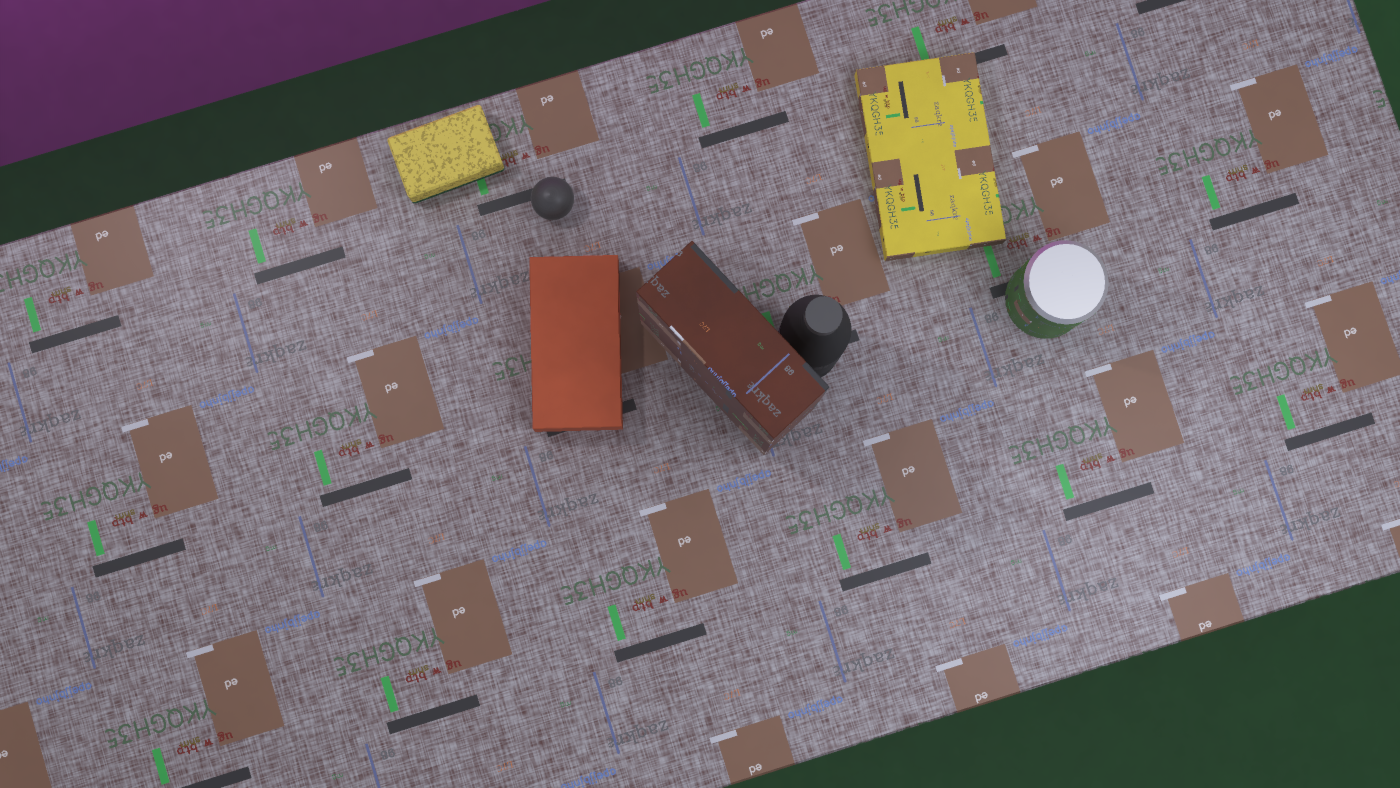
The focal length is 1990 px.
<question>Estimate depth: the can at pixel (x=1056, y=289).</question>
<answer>1.73 m</answer>
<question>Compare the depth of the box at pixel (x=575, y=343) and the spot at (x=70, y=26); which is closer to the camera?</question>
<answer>The box at pixel (x=575, y=343)</answer>
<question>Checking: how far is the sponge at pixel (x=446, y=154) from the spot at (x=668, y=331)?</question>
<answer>0.30 m</answer>
